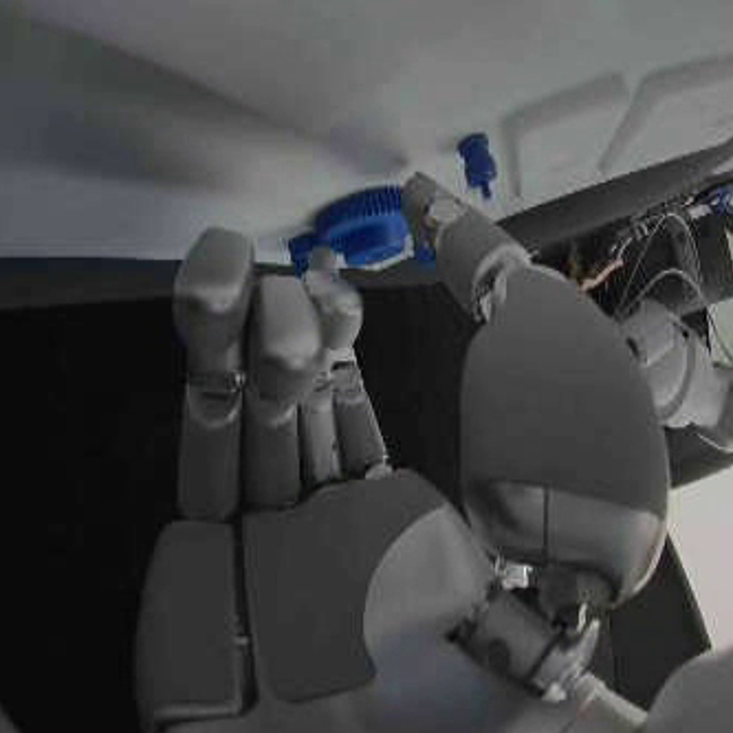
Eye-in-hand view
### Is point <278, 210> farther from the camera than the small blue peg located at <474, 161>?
Yes.

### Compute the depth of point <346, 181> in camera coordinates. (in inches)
4.7 inches.

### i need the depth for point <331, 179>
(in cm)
11.5 centimeters.

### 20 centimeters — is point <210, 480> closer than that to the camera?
Yes.

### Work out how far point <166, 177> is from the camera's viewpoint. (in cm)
7.9 centimeters.

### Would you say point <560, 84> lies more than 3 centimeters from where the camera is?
Yes.

